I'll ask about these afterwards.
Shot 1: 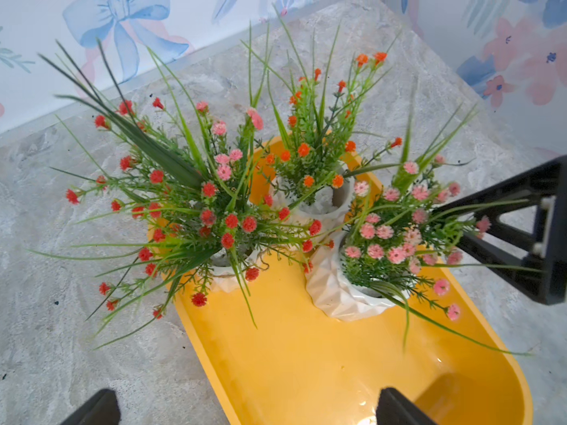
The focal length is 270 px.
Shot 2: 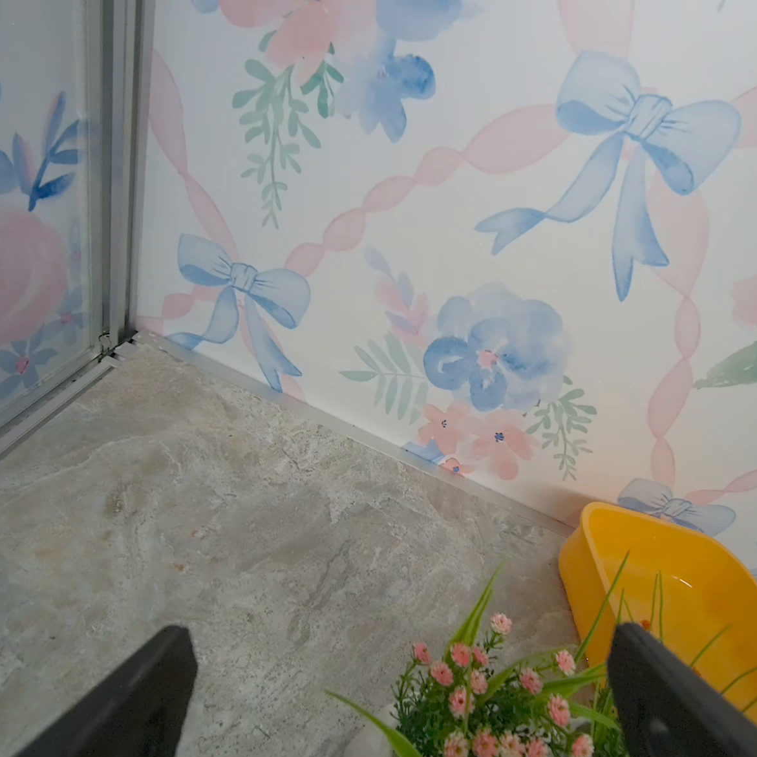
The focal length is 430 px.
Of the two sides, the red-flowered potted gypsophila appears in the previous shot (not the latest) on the left.
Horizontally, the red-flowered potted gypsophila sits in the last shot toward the right.
